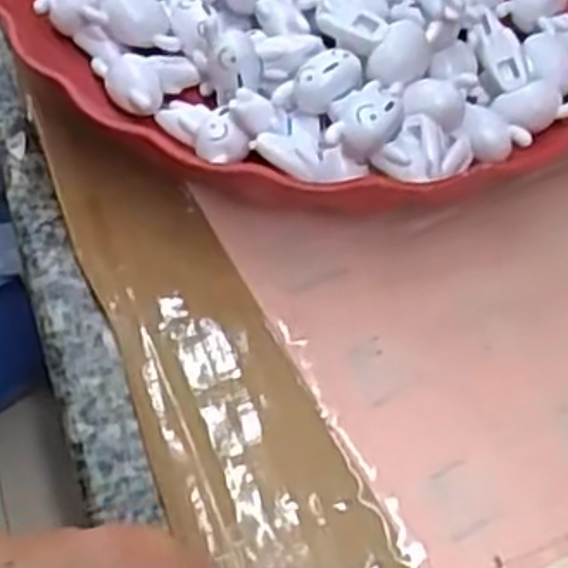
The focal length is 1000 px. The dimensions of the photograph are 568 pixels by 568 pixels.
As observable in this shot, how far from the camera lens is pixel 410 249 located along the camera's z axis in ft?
1.044

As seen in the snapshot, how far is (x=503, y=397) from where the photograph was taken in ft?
0.972

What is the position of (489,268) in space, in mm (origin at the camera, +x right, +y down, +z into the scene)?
(64, -5, 315)

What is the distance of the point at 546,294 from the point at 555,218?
0.028 metres

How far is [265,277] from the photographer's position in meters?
0.312

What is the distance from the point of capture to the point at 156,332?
0.996ft

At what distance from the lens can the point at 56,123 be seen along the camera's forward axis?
1.072ft

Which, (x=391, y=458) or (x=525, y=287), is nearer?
(x=391, y=458)

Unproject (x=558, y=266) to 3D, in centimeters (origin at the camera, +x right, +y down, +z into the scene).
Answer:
(8.6, -0.6, 31.8)

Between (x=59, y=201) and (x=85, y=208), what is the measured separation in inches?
0.45

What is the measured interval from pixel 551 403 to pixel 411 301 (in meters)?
0.050

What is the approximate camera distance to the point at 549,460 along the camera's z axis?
0.941ft

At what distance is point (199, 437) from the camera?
0.287 m

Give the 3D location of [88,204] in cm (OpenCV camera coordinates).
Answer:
(-6.4, -2.6, 32.4)

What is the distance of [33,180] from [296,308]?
103 mm

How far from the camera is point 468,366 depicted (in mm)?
300

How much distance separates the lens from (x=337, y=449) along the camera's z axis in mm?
285

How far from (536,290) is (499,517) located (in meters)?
0.073

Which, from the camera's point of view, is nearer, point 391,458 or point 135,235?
point 391,458

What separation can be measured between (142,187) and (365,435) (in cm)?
10.6
